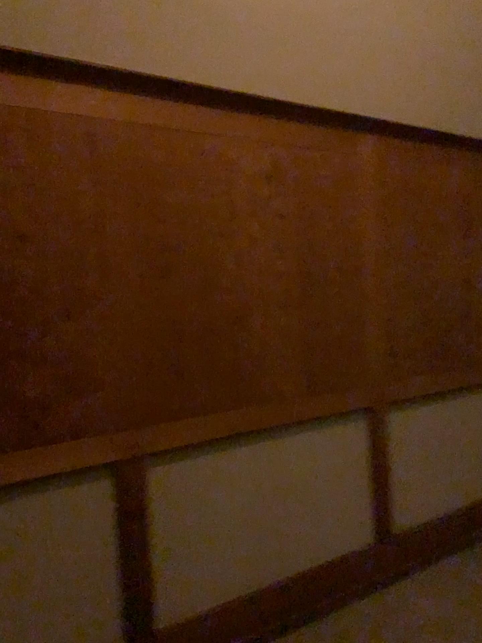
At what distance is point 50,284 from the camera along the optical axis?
1.79 metres

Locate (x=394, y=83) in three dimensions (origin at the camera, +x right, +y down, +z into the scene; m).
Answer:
(0.82, -1.24, 2.85)

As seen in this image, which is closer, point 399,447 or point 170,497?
point 170,497

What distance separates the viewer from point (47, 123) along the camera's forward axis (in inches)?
70.4

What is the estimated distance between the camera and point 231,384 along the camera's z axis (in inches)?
86.7

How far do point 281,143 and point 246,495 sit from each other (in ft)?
5.04

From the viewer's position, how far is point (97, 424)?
6.17ft

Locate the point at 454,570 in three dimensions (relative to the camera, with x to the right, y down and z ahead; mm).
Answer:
(1085, 1292, 2701)

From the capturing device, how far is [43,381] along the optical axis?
1771 millimetres

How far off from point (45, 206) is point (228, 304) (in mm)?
801

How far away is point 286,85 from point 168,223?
924 mm

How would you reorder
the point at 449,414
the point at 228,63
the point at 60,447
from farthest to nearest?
the point at 449,414 → the point at 228,63 → the point at 60,447

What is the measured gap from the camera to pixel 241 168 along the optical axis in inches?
88.4

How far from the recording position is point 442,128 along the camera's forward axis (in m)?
3.07

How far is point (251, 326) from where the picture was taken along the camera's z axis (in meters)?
2.27

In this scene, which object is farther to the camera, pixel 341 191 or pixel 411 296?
pixel 411 296

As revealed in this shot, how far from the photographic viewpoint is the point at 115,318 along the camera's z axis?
1921 mm

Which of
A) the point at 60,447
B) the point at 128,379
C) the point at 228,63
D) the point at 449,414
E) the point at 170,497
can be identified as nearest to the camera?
the point at 60,447

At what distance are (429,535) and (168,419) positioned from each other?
175 cm

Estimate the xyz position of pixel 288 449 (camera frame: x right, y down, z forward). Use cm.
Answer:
(22, 61, 241)

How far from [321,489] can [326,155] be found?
1.58 m

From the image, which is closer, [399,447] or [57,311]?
[57,311]

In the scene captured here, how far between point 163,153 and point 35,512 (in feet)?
4.45
